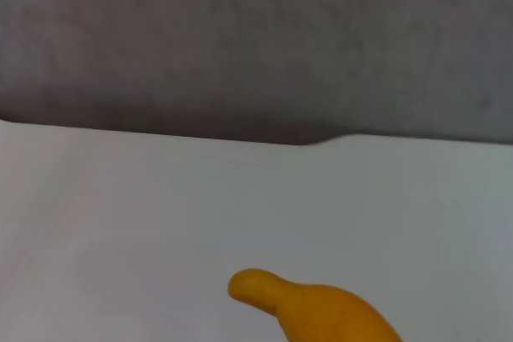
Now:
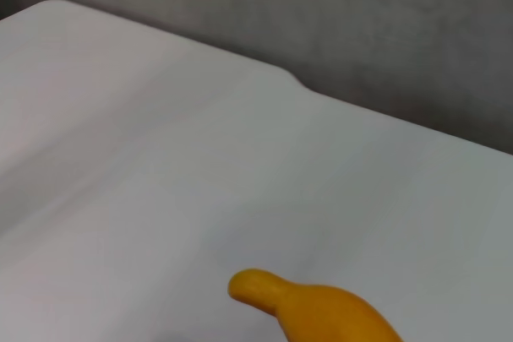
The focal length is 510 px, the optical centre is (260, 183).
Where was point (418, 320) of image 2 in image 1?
[101, 321]
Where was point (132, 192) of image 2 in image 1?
out of view
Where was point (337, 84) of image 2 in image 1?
[37, 108]
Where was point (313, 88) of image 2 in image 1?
[16, 117]
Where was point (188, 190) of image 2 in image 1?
out of view
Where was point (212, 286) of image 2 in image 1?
out of view
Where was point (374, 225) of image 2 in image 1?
[63, 241]
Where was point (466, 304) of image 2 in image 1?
[147, 290]
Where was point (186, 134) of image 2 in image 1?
out of view
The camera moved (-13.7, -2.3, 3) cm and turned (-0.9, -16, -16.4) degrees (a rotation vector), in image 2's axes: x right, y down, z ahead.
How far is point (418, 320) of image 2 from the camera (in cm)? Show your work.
In image 1: (101, 321)
Lens distortion: small
With the camera's turn undone = (101, 321) rotated by (0.9, 16, 16.4) degrees = (218, 277)
Shift in x = 218 - 418 = -200 px
Pixels from centre = 218 - 260 = -42 px
Depth = (focal length * move right - pixels from centre * move ahead) / shift = (510 * (-13.7) - (-42) * 3) / (-200) = (-6987 - (-126)) / (-200) = -6861 / (-200) = 34.3 cm
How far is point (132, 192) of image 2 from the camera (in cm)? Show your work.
In image 1: out of view, so can't triangulate
Estimated depth ~ 44.1 cm
